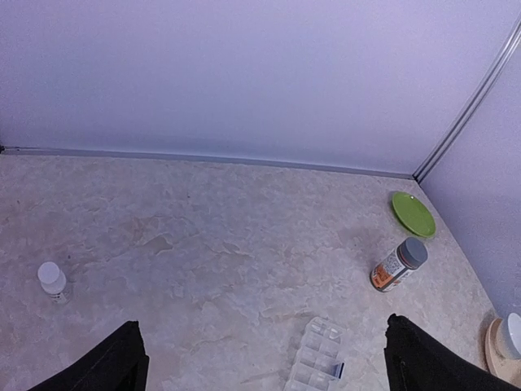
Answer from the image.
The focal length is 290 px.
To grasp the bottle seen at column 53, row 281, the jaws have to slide left.
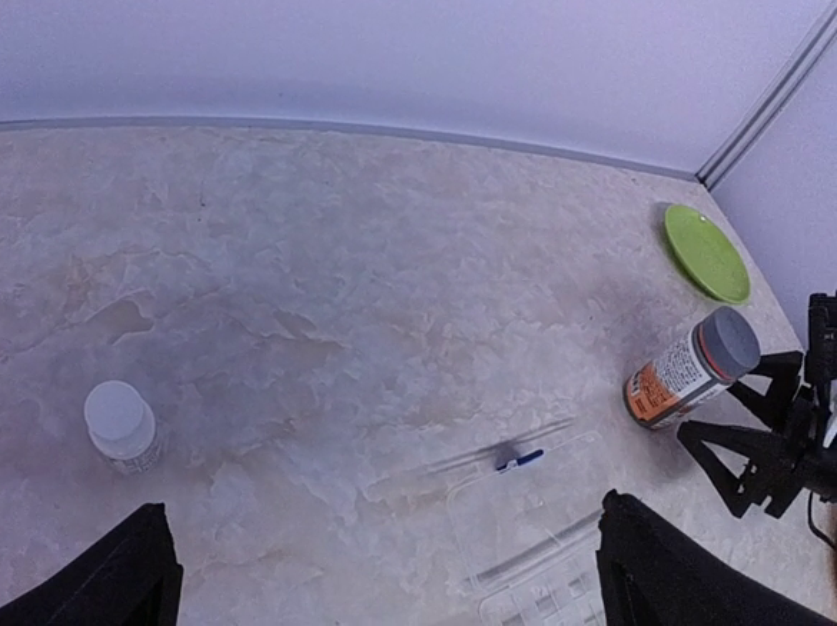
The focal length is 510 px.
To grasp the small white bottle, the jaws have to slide left.
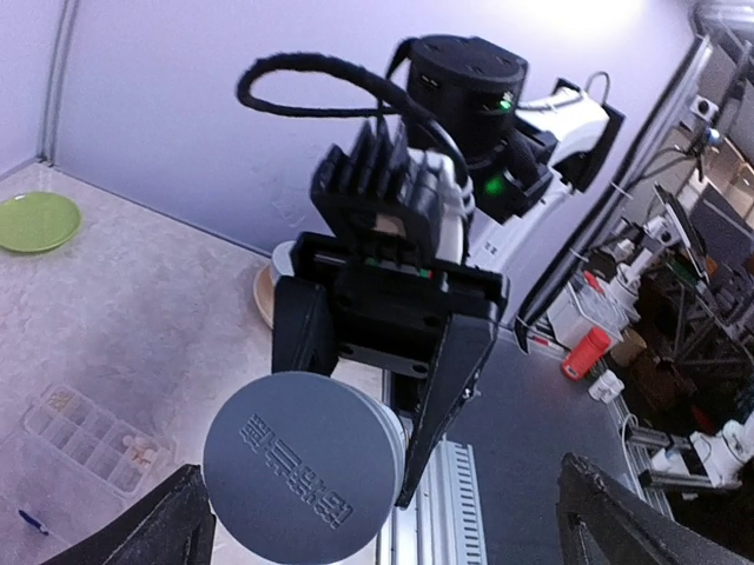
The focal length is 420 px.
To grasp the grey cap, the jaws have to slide left.
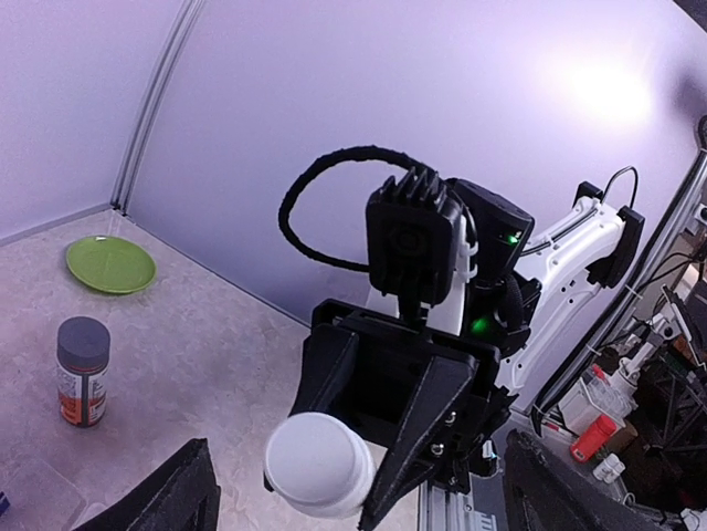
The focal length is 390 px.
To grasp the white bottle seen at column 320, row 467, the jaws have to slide left.
